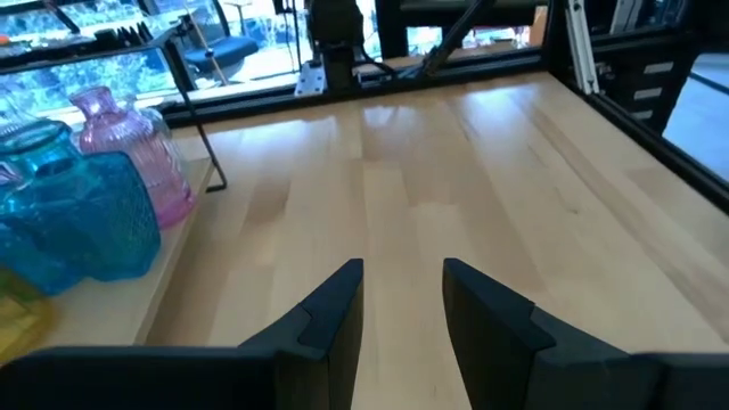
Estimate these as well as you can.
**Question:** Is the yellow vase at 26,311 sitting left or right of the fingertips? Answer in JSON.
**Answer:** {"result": "left"}

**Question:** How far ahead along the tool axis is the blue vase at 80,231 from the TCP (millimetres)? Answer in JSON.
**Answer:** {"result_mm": 146}

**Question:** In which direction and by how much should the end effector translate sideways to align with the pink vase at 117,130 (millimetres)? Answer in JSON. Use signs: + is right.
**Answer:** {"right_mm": -223}

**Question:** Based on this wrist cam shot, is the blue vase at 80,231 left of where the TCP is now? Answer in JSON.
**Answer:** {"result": true}

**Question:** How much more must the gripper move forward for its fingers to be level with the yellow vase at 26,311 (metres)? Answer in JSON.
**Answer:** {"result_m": 0.137}

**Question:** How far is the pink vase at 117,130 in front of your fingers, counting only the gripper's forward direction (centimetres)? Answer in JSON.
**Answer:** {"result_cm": 21.6}

